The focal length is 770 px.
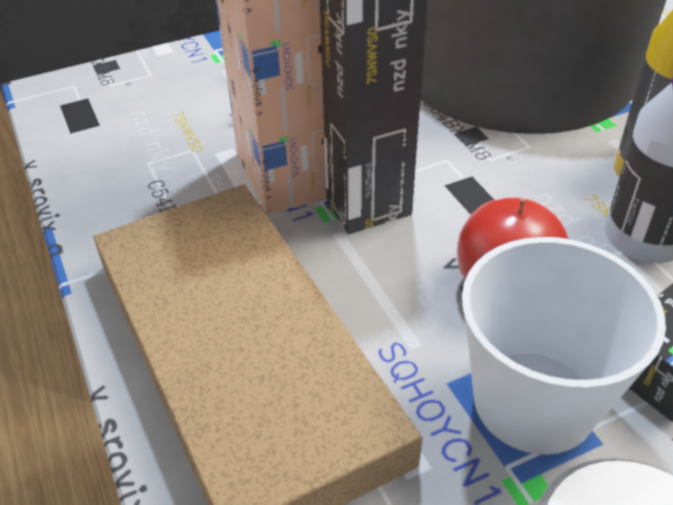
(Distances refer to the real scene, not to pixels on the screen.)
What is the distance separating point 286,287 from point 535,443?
6.07 inches

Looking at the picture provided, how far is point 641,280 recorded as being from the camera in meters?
0.36

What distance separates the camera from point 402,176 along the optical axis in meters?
0.48

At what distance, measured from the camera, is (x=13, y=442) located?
1.25 m

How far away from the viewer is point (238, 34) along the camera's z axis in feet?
1.45

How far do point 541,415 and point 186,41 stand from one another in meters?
0.48

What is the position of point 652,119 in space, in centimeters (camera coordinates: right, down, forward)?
(17.5, -7.4, 42.8)

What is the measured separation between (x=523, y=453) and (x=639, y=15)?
316mm

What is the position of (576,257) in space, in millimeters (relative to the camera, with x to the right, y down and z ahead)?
(119, 2, 384)

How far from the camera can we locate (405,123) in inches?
17.92

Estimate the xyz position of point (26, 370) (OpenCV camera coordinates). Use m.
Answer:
(-0.547, 0.209, 1.351)

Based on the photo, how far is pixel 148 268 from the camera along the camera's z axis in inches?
17.37

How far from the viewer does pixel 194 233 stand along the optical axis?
46.2 cm

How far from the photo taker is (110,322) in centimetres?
45.1

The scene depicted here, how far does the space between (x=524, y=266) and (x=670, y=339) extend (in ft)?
0.27

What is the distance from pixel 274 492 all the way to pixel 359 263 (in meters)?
0.18

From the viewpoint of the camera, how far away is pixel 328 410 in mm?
371
